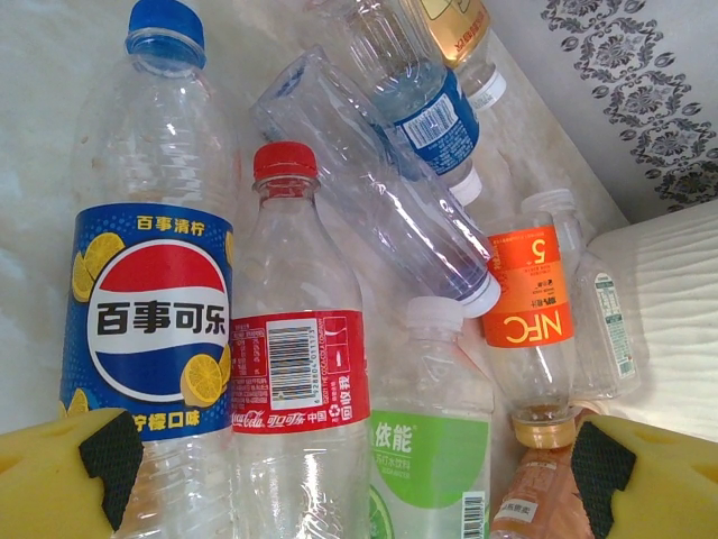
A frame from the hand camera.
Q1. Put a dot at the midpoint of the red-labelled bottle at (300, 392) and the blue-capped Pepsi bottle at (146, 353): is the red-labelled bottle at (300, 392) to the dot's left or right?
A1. right

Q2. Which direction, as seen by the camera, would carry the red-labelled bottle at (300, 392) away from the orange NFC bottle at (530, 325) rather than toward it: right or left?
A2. left

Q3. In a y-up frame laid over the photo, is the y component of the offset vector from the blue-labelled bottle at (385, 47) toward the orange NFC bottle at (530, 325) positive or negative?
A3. negative

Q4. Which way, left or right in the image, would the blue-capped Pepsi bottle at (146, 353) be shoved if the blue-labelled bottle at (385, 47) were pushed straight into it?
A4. left

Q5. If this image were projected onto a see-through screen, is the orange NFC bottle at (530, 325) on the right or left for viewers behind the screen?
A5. left

